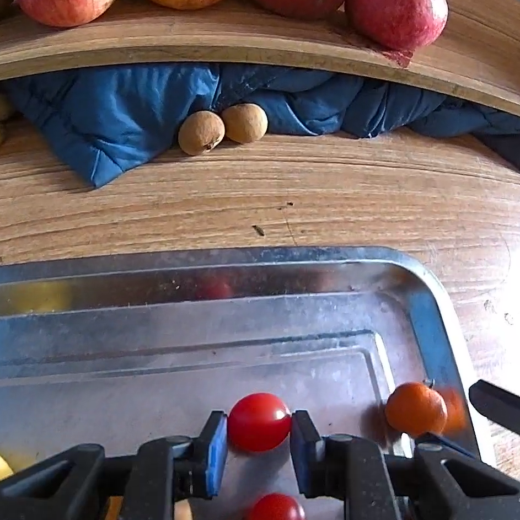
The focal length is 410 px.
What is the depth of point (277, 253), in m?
0.198
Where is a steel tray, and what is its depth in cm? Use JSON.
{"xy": [166, 271], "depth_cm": 18.4}
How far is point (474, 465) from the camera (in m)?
0.082
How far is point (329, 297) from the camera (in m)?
0.210
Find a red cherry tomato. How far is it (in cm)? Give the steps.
Position in the image: (259, 422)
Edge pixels: (259, 392), (259, 453)
Size in pixels = 453 - 392 = 61 px
Real size ≈ 2.4 cm
Distance from the camera = focal length * real size / size in pixels = 410 * 2.4 / 61 = 16.1 cm
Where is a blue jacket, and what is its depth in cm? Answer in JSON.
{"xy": [123, 111], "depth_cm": 20.5}
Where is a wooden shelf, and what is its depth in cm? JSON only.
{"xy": [199, 33], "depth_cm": 19.0}
